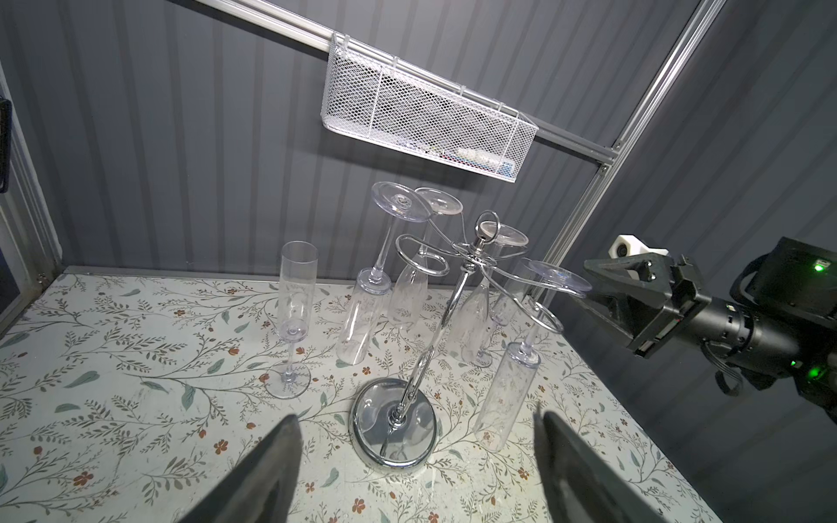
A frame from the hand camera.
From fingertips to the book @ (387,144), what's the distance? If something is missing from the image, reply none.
none
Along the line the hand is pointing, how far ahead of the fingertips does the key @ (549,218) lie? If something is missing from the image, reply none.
none
